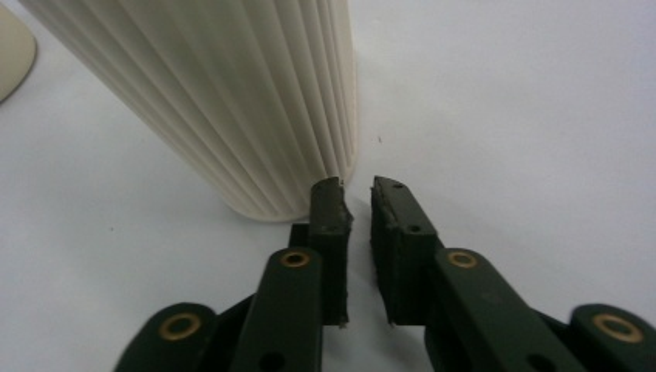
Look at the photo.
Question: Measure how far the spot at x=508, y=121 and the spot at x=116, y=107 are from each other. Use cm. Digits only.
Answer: 16.9

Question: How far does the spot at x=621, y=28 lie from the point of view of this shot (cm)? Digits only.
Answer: 13.5

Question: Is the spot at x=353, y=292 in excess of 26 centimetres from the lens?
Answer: No

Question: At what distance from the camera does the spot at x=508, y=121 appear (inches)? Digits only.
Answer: 4.9

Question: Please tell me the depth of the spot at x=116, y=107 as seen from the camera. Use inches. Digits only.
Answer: 6.1

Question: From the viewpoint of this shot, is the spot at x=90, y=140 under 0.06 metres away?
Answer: No

